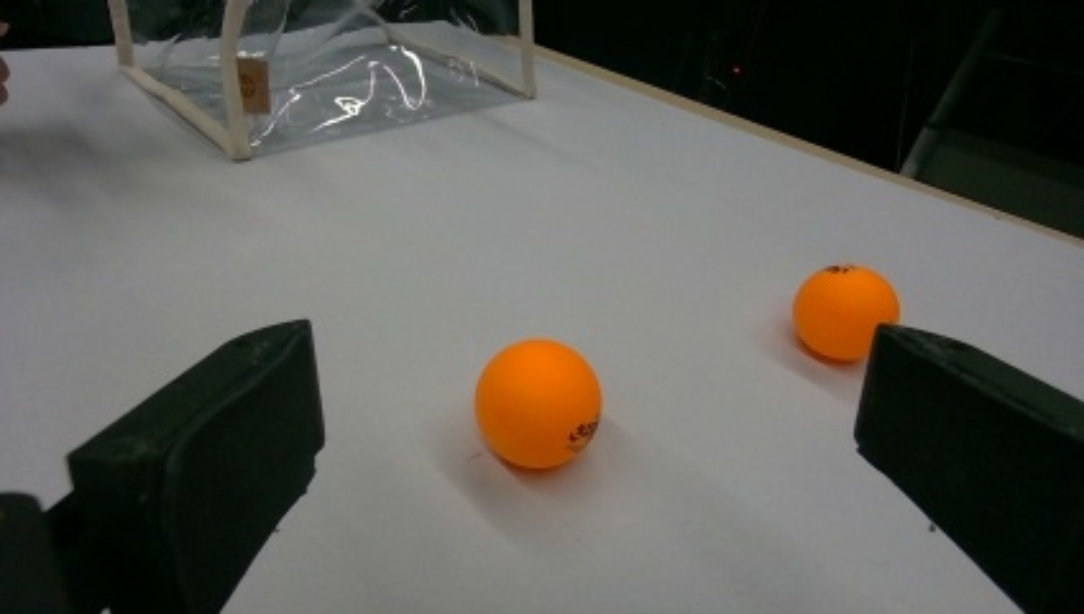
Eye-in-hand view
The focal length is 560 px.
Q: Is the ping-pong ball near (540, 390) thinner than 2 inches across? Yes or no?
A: Yes.
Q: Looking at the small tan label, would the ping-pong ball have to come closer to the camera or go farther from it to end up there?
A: farther
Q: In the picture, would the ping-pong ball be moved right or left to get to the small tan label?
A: left
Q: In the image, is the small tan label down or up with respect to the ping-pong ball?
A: up
